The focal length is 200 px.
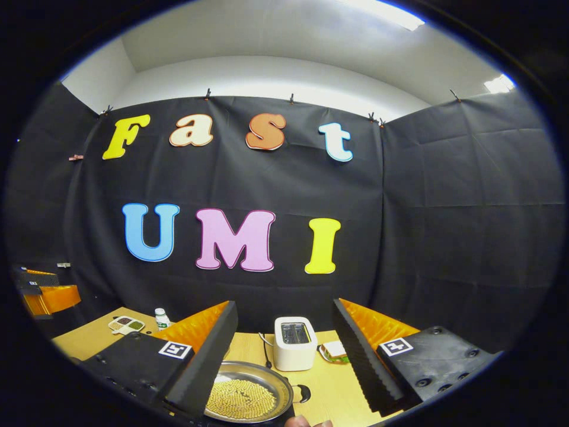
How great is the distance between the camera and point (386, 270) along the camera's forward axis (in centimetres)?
94.9

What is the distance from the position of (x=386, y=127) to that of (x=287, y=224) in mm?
1102

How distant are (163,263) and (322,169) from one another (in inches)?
40.41

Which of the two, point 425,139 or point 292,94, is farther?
point 292,94

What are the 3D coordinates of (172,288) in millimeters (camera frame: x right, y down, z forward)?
(-584, 437, 797)

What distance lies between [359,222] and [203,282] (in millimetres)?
918

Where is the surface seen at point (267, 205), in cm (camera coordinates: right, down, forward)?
(-8.6, -4.5, 94.6)

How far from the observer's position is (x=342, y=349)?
1.609 feet

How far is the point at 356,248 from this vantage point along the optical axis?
3.272 ft

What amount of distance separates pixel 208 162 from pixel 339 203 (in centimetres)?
74.4

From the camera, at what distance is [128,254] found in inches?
28.39

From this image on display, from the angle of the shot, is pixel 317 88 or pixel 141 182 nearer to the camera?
pixel 141 182

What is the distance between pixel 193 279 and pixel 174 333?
35.94 inches

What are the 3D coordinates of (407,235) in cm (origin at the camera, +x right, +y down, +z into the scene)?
(67.7, 13.1, 89.1)

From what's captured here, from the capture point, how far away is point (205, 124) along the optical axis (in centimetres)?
90.5

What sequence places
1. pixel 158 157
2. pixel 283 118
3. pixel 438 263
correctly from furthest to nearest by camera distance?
pixel 283 118 > pixel 158 157 > pixel 438 263

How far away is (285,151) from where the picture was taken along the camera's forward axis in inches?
40.31

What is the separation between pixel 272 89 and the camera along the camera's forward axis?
3.904ft

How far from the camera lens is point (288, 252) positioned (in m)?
0.93

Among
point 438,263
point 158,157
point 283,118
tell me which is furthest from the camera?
point 283,118

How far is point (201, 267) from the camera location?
0.84 meters

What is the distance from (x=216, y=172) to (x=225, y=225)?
311 mm

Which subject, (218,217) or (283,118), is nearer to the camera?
(218,217)
